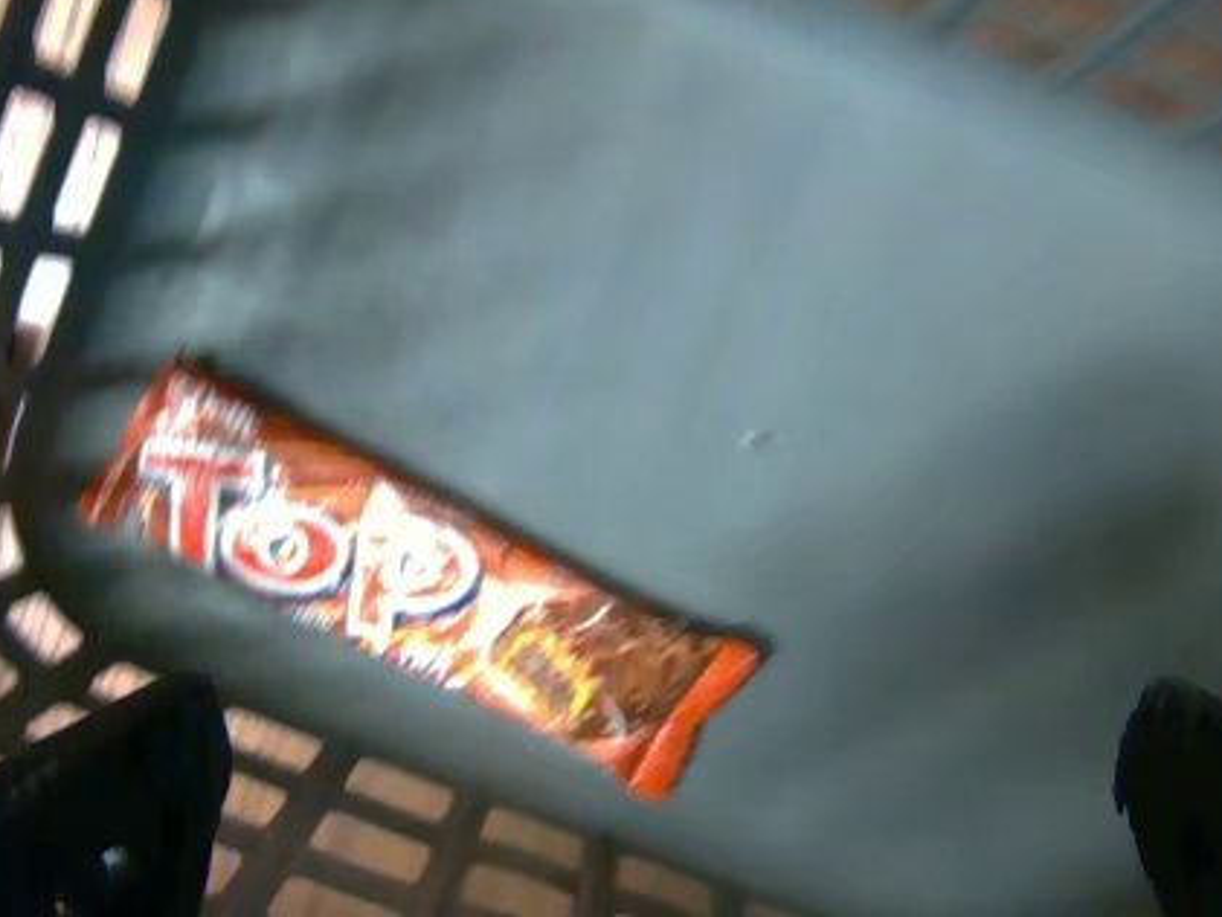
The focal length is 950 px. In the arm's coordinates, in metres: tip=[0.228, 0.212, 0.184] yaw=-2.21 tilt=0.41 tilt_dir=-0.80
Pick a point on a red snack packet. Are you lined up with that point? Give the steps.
Red snack packet: pixel (251, 494)
Going straight down, the gripper lands at: (623, 487)
Offset right in the picture: about -0.097 m
Offset up in the picture: about -0.001 m
Picture right, in the arm's axes = (cos(yaw), sin(yaw)) = (cos(-2.21), sin(-2.21)) = (-0.597, -0.803)
Picture up, in the arm's axes = (-sin(yaw), cos(yaw)) = (0.803, -0.597)
Move = offset right * picture right + offset up * picture up = -0.097 * (-0.597, -0.803) + (-0.001) * (0.803, -0.597) = (0.057, 0.078) m
Target = tip + move = (0.228, 0.212) + (0.057, 0.078) = (0.285, 0.290) m
Distance to move = sqrt(0.057^2 + 0.078^2) = 0.097 m
Lined up (within 0.02 m)? 0.097 >= 0.02, so no
